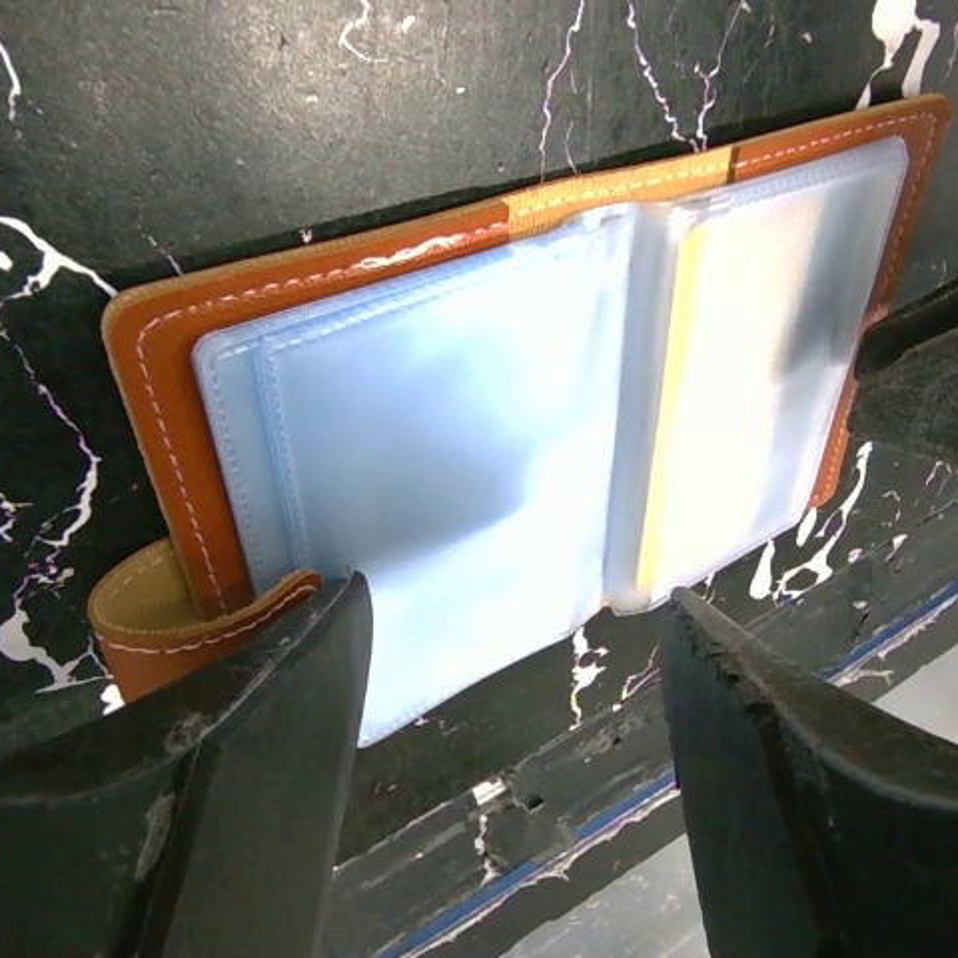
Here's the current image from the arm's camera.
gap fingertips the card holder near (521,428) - 1.1 inches
